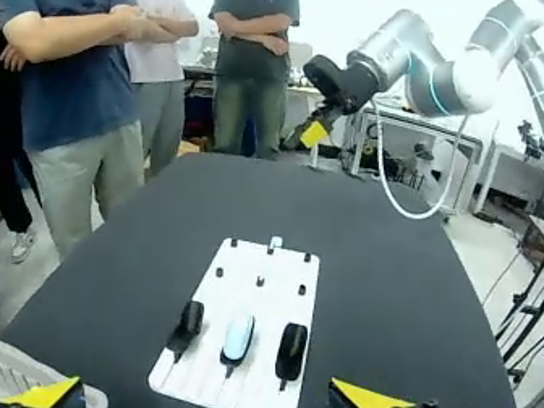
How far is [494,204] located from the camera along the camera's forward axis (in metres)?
3.15

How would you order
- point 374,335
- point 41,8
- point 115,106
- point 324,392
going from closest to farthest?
point 324,392 → point 374,335 → point 41,8 → point 115,106

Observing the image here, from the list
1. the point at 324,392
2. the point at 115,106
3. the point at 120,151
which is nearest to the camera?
the point at 324,392

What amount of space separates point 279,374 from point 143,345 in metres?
0.17

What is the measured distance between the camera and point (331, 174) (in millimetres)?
926

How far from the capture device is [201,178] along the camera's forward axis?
79.9cm

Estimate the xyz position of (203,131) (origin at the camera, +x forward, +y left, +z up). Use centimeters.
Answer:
(300.2, 59.9, 66.0)

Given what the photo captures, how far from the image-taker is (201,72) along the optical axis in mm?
2686

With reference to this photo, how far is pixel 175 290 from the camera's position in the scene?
1.473ft

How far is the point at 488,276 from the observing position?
1970 millimetres

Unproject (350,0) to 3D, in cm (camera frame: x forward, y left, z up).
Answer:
(270.7, -79.5, 188.4)

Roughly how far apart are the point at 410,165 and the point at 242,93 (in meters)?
1.84

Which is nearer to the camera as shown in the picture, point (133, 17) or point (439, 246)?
point (439, 246)

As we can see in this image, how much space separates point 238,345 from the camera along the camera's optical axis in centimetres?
32.7

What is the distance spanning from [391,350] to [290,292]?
0.16 meters

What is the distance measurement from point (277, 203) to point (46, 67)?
0.69 meters

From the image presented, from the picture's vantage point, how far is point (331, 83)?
0.53m

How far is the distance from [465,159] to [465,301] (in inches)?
92.87

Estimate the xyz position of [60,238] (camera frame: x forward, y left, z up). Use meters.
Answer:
(0.930, 0.664, -0.093)

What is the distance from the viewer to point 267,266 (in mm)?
510

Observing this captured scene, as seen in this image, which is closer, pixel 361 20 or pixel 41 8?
pixel 41 8

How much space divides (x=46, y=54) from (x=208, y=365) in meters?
0.76

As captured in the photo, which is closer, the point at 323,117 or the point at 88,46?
the point at 323,117
